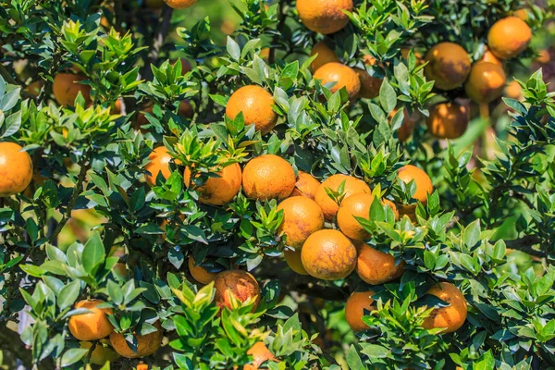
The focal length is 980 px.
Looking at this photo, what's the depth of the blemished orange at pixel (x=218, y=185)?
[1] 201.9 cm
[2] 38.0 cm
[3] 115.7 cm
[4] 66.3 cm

3

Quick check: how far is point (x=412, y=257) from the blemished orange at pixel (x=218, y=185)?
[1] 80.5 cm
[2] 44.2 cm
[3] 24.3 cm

3

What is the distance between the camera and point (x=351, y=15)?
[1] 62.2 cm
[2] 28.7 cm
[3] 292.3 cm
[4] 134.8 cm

4

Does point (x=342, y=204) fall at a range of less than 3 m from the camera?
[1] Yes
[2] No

1

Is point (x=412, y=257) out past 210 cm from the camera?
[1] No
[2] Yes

1

